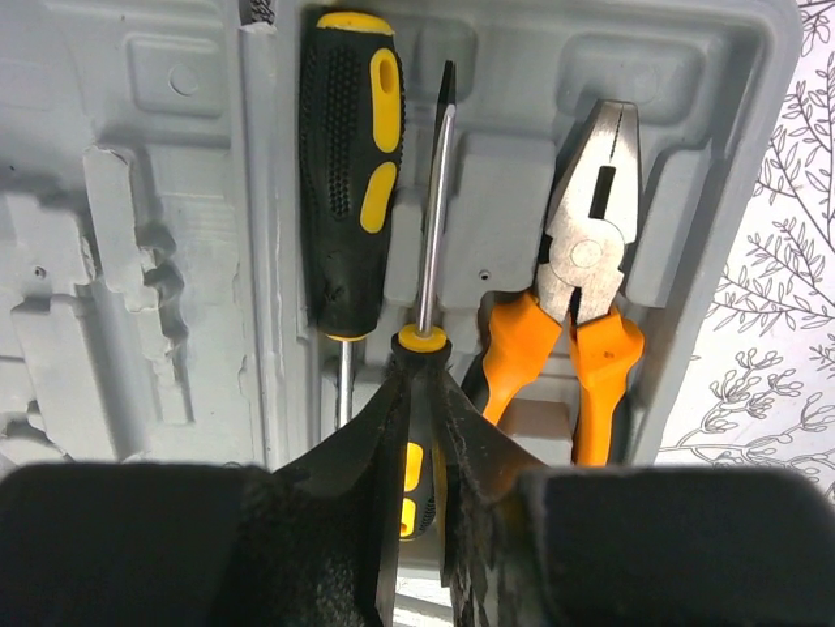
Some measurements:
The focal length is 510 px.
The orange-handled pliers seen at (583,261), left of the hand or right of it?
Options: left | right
right
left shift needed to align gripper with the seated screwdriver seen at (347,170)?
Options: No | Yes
Yes
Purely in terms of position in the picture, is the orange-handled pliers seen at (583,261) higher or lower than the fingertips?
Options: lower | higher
higher
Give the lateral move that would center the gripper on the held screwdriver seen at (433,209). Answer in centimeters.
0.4 cm right
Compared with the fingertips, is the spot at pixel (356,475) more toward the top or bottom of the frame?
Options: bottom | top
bottom
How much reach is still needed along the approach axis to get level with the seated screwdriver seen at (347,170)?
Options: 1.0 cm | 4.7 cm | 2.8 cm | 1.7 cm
2.8 cm
